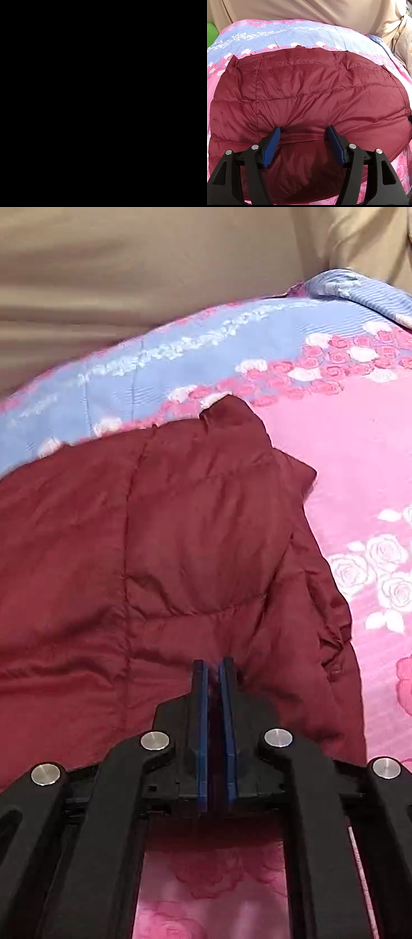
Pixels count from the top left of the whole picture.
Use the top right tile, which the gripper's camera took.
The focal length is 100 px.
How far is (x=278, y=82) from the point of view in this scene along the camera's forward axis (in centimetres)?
13.2

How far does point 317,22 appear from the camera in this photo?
0.42 meters

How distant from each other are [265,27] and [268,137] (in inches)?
20.66

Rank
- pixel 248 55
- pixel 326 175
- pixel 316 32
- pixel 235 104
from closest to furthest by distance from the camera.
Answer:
1. pixel 326 175
2. pixel 235 104
3. pixel 248 55
4. pixel 316 32

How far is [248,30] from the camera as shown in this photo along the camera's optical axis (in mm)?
304

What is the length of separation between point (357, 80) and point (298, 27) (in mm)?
410

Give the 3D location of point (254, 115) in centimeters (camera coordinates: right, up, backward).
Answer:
(-7.3, -1.8, -11.3)

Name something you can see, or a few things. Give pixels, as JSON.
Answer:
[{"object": "beige cloth", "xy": [303, 14]}]

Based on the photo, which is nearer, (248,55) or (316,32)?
(248,55)

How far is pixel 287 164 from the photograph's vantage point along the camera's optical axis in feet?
0.32

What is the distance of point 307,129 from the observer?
0.12 m

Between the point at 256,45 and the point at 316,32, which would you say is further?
the point at 316,32

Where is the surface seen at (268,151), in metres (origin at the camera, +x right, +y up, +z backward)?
(-0.036, -0.045, -0.075)

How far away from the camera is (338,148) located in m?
0.08

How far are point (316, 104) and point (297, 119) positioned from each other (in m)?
0.03

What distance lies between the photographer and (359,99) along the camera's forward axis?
5.68 inches

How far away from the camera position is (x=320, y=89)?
14.0cm

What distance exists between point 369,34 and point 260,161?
2.841 feet
